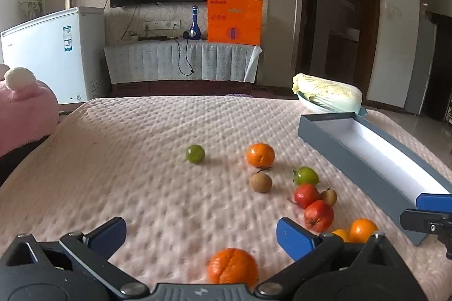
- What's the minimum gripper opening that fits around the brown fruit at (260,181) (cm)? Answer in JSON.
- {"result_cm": 3}
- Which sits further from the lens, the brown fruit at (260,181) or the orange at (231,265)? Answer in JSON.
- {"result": "brown fruit"}
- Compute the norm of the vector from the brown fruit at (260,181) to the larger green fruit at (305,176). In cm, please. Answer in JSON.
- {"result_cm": 6}
